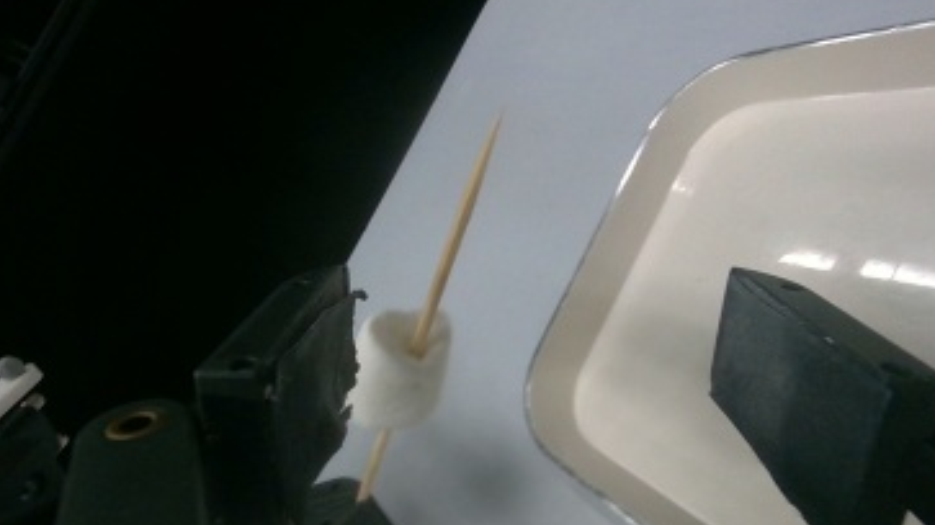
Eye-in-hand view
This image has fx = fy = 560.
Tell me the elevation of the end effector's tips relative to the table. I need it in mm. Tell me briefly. I'd estimate 84 millimetres.
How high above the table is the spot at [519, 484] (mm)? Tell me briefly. It's 0 millimetres up.
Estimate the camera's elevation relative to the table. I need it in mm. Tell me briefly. The camera is at 150 millimetres.
